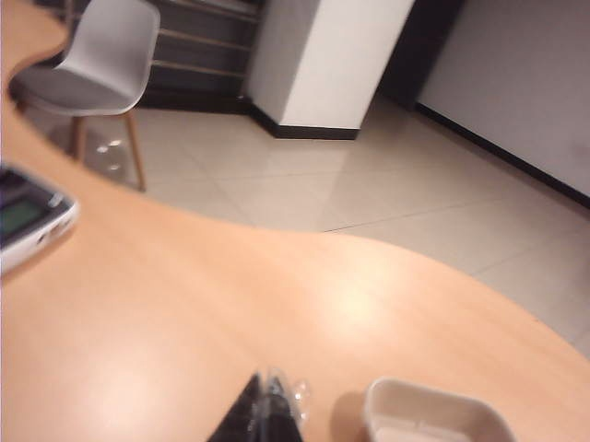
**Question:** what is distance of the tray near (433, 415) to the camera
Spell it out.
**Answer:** Fifty-three centimetres

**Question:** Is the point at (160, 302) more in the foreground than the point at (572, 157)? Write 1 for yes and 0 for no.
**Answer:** 1

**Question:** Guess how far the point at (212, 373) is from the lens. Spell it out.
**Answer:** Fifty centimetres

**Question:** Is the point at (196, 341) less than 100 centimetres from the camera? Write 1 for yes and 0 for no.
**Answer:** 1

